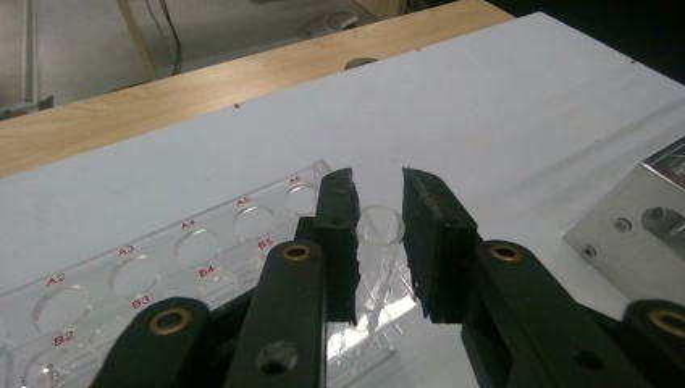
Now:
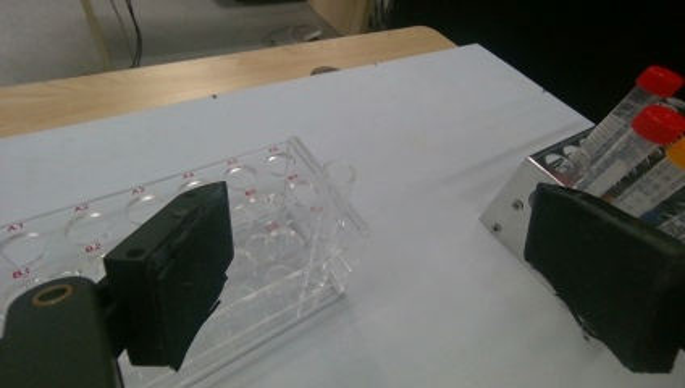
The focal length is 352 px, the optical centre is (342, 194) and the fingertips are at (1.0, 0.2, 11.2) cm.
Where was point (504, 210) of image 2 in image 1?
[602, 230]
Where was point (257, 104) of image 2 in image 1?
[284, 110]
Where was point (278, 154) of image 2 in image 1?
[302, 185]
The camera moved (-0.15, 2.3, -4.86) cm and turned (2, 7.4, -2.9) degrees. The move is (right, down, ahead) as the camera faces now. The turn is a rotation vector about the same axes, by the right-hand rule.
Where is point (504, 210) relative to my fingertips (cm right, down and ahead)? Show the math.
Same point in image 1: (602, 230)
Lens distortion: small
Corrected for the turn = (602, 230) rotated by (-2, -7.4, 2.9) degrees = (536, 250)
Disparity in y = 250 - 210 = 40 px
Pixels from centre = 250 - 194 = 56 px
Depth = (focal length * move down - pixels from centre * move ahead) / disparity = (352 * 2.3 - 56 * (-4.86)) / 40 = (809.6 - (-272.16)) / 40 = 1081.76 / 40 = 27.0 cm
Right of the camera = (x - centre x) * depth / focal length = (504 - 342) * 27.0 / 352 = 12.4 cm
Down from the camera = (y - centre y) * depth / focal length = (210 - 194) * 27.0 / 352 = 1.2 cm
Offset = (right, down, depth) - fingertips = (12.4, 1.2, 27.0) - (1.0, 0.2, 11.2) = (11.4, 1.0, 15.8) cm
Between the fingers? no
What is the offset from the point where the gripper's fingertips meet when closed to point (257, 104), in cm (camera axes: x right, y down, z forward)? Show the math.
Same point in image 1: (284, 110)
Lens distortion: small
Corrected for the turn = (284, 110) rotated by (-2, -7.4, 2.9) degrees = (241, 117)
Disparity in x = 241 - 257 = -16 px
Pixels from centre = 241 - 342 = -101 px
Depth = (focal length * move right - pixels from centre * move ahead) / disparity = (352 * (-0.15) - (-101) * (-4.86)) / (-16) = (-52.8 - 490.86) / (-16) = -543.66 / (-16) = 34.0 cm
Right of the camera = (x - centre x) * depth / focal length = (257 - 342) * 34.0 / 352 = -8.2 cm
Down from the camera = (y - centre y) * depth / focal length = (104 - 194) * 34.0 / 352 = -8.7 cm
Offset = (right, down, depth) - fingertips = (-8.2, -8.7, 34.0) - (1.0, 0.2, 11.2) = (-9.2, -8.9, 22.8) cm
Between the fingers? no
